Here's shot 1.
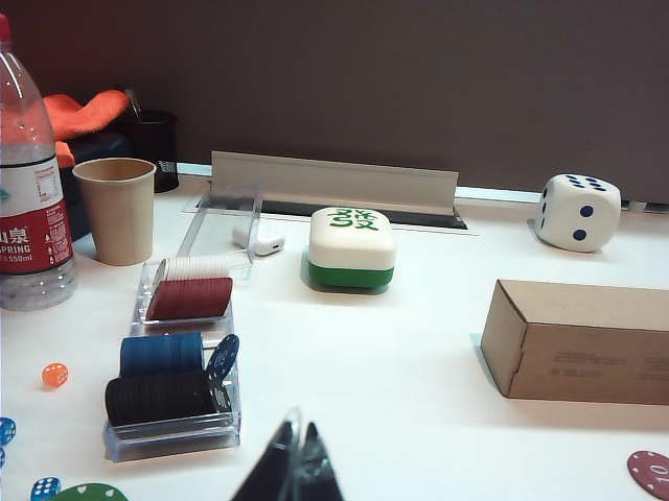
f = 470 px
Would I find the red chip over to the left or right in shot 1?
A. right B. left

A.

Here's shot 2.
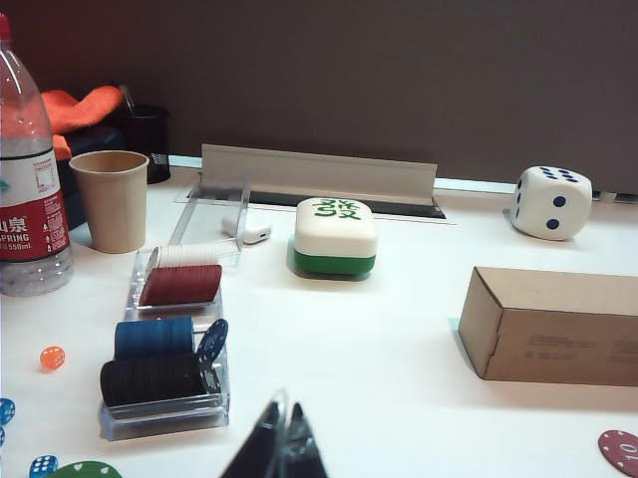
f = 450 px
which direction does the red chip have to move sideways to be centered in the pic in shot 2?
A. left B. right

A.

